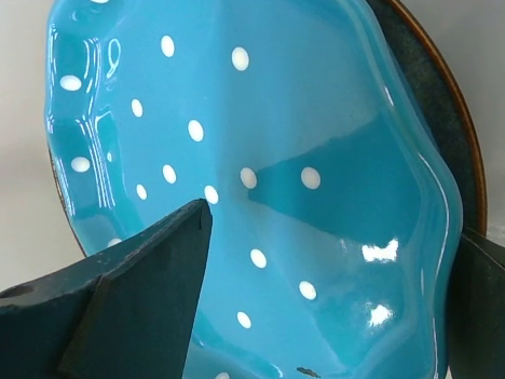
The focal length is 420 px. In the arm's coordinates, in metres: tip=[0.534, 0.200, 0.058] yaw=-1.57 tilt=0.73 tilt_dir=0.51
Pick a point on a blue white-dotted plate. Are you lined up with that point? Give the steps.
Blue white-dotted plate: at (221, 72)
Going straight down, the gripper lands at: (313, 217)
Gap right in the image ≈ -0.037 m
Gap up in the image ≈ 0.050 m
Image right, in the arm's axes = (cos(yaw), sin(yaw)) = (cos(-1.57), sin(-1.57)) = (0.001, -1.000)
Image up, in the arm's axes = (-sin(yaw), cos(yaw)) = (1.000, 0.001)
Move = gap right · image right + gap up · image up = -0.037 · (0.001, -1.000) + 0.050 · (1.000, 0.001) = (0.050, 0.037) m
New position = tip + move = (0.534, 0.200) + (0.050, 0.037) = (0.584, 0.237) m
Length of the move = √(0.050² + 0.037²) = 0.062 m
Lined up (within 0.02 m)? 0.062 ≥ 0.02, so no
